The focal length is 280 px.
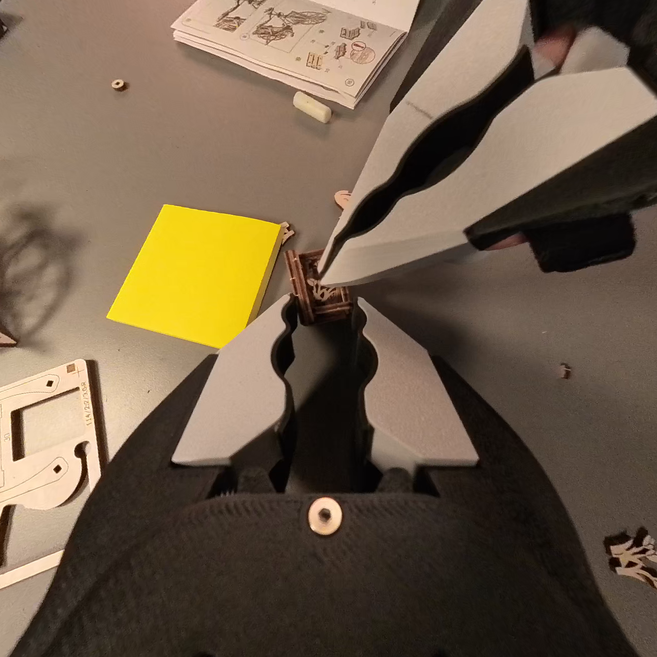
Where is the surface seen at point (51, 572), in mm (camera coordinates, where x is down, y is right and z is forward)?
(109, -124, 123)

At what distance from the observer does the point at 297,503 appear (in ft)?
0.170

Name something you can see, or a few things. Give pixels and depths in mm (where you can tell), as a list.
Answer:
- tiny wooden ring (119, 84)
- open instruction booklet (295, 46): 203 mm
- grey bench (106, 149): 193 mm
- small pale stick (312, 107): 189 mm
- small brown wooden box (321, 297): 135 mm

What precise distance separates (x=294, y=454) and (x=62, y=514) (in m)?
0.112

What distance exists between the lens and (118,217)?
177 millimetres

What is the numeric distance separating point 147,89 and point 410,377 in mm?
283

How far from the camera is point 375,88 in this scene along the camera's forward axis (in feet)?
0.661

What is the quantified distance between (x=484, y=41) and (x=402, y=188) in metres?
0.042

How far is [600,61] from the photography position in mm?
73

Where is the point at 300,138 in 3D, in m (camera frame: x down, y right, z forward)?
(-0.131, -0.019, 0.190)

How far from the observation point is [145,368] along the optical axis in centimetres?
14.9

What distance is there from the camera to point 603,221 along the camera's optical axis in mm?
75

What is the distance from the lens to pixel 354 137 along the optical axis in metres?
0.189

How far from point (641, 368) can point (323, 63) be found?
0.892 ft

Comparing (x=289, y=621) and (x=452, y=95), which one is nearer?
(x=289, y=621)

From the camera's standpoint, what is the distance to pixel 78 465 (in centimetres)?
13.3

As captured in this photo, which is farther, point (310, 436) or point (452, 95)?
point (310, 436)

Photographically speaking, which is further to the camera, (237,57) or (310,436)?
(237,57)
